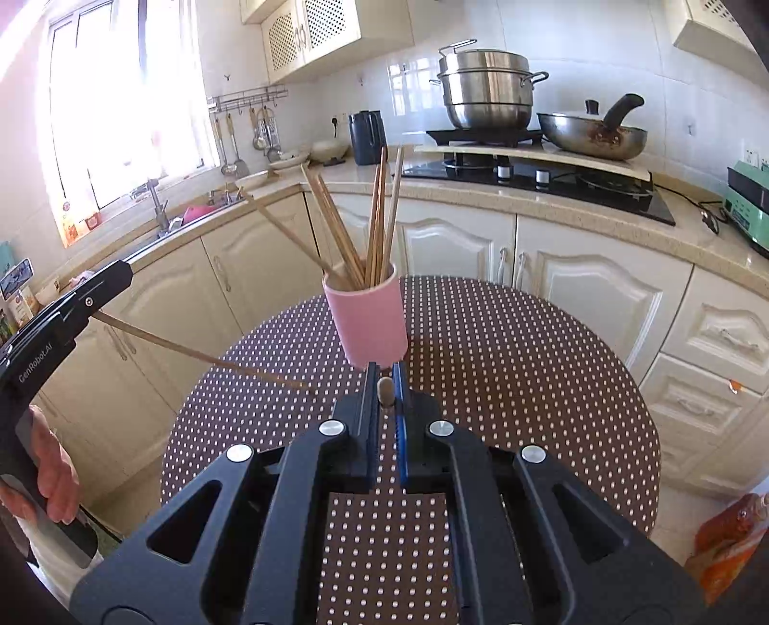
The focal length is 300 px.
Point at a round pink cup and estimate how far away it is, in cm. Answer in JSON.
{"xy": [369, 319], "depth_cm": 30.3}
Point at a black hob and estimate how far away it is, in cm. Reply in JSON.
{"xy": [589, 185], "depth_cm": 59.8}
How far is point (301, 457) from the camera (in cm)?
6.4
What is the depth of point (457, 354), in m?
0.348
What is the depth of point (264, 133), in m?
1.351
